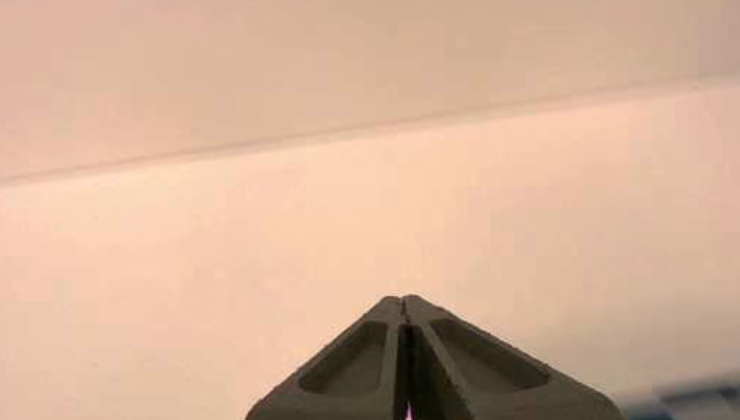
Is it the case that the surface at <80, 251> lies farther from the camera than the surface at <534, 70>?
no

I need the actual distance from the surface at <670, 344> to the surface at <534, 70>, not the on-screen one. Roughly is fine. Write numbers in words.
three hundred six millimetres

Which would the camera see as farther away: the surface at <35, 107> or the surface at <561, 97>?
the surface at <561, 97>

